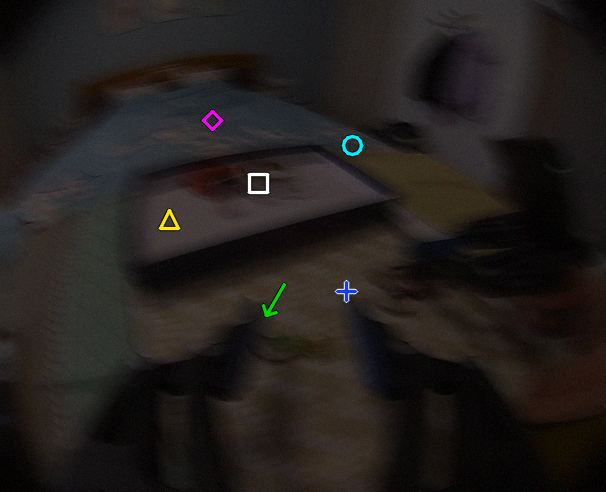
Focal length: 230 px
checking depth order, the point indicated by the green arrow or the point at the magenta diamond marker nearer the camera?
the point indicated by the green arrow

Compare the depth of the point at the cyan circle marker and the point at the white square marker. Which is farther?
the point at the cyan circle marker

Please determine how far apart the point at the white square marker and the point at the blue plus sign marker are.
7.6 inches

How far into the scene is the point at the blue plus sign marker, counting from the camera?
7.4 inches

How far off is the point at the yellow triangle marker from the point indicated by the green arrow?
6.3 inches

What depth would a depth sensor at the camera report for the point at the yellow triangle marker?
9.0 inches

